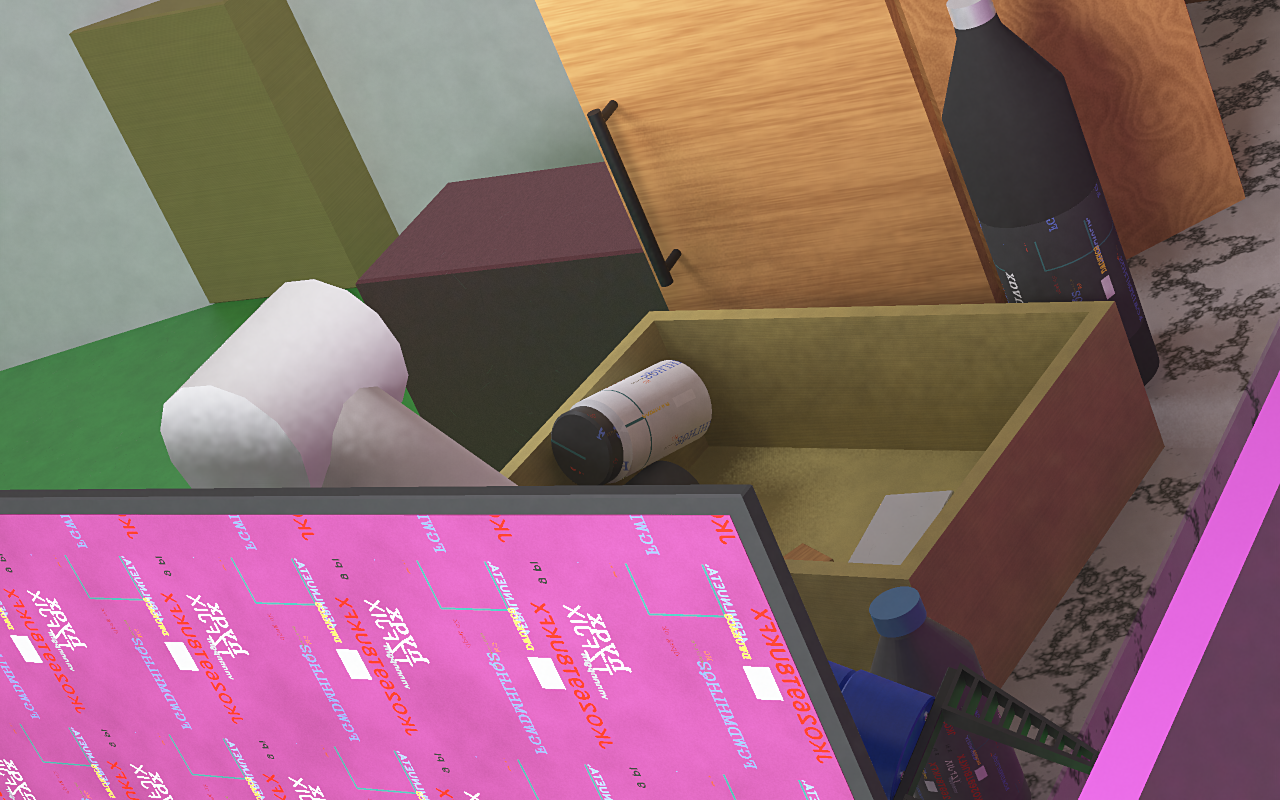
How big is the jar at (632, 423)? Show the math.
Real size ≈ 12.5 cm
Opposite edges: (557, 461), (705, 388)
Apparent size = √((705 − 557)² + (461 − 388)²) = 165 px
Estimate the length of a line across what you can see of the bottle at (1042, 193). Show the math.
Real size ≈ 8.7 cm
Opposite edges: (977, 216), (1097, 175)
Apparent size = √((1097 − 977)² + (216 − 175)²) = 127 px
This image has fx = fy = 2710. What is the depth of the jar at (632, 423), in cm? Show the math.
Distance from the camera = focal length × real size / apparent size = 2710 × 12.5 / 165 = 205.3 cm
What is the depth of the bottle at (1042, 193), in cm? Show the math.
Distance from the camera = focal length × real size / apparent size = 2710 × 8.7 / 127 = 185.6 cm
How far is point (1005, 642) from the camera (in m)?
1.698
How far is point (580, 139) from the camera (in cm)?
491.8
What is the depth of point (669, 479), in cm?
194.3
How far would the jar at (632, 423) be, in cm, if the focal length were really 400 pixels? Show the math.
Distance from the camera = focal length × real size / apparent size = 400 × 12.5 / 165 = 30.3 cm
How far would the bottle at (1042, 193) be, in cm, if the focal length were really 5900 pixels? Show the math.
Distance from the camera = focal length × real size / apparent size = 5900 × 8.7 / 127 = 404.2 cm
